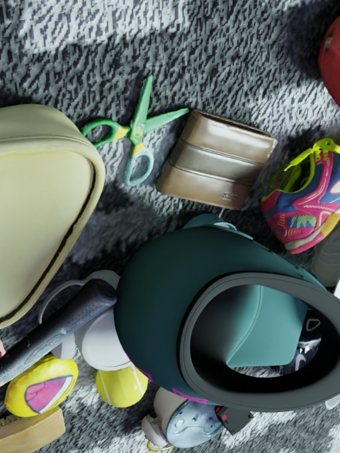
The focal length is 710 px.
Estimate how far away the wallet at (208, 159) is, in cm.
78.5
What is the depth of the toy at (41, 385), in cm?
83.4
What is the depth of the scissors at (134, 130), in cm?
72.2
